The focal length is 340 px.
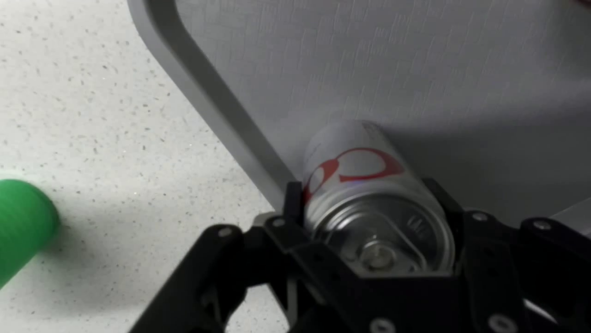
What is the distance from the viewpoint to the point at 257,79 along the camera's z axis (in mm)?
205

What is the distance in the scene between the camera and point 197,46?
0.656 feet

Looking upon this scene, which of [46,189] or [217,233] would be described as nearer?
[217,233]

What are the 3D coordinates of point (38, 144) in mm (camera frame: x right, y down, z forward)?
(-178, -12, 231)

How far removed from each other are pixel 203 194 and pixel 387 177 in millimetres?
146

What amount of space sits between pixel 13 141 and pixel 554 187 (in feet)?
1.191

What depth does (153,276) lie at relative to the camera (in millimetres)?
265

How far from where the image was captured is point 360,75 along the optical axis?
20.1 centimetres

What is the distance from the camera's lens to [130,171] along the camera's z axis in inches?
9.22

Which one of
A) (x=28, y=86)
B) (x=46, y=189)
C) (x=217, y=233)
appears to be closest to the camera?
(x=217, y=233)

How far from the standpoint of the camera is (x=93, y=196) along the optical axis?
9.55 inches

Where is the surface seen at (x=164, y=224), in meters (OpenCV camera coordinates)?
(-0.099, 0.045, 0.248)

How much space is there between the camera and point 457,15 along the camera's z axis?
187 mm

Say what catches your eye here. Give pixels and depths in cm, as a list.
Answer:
- silvery can (351, 162): 15.0 cm

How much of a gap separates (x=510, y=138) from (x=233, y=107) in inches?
6.79

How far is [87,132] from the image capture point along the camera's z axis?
8.89 inches

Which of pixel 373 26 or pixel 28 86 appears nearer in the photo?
pixel 373 26

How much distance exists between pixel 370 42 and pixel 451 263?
12.7cm
